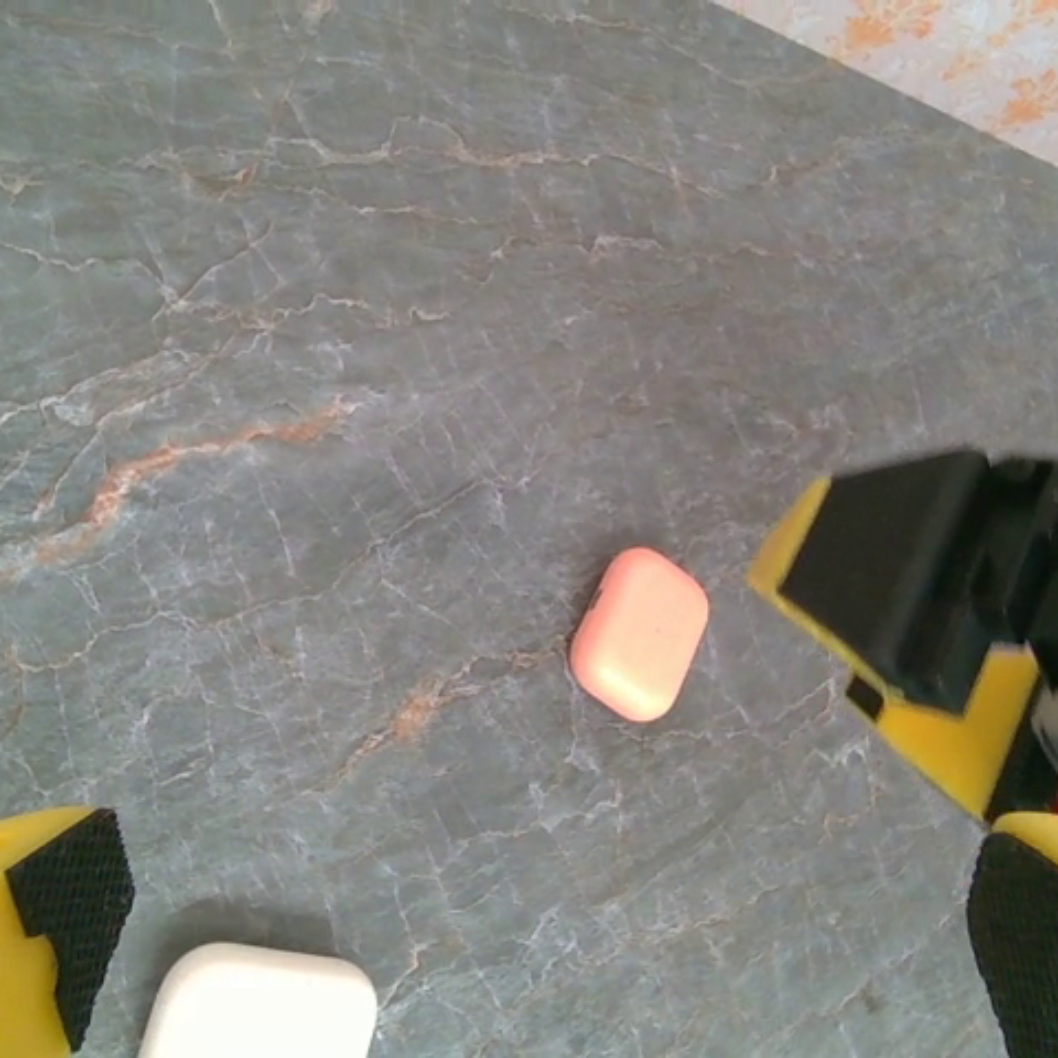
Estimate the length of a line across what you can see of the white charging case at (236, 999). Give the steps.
Real span ≈ 5.8 cm
Edges: (155, 999), (375, 999)
Span in the image = 375 - 155 = 220 px
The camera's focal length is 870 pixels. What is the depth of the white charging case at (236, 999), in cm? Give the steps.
Depth = focal length * real span / span in the image = 870 * 5.8 / 220 = 22.9 cm
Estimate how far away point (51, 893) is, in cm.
8.2
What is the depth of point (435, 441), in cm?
30.6
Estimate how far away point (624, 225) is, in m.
0.372
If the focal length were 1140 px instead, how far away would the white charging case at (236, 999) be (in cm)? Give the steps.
Depth = focal length * real span / span in the image = 1140 * 5.8 / 220 = 30.1 cm
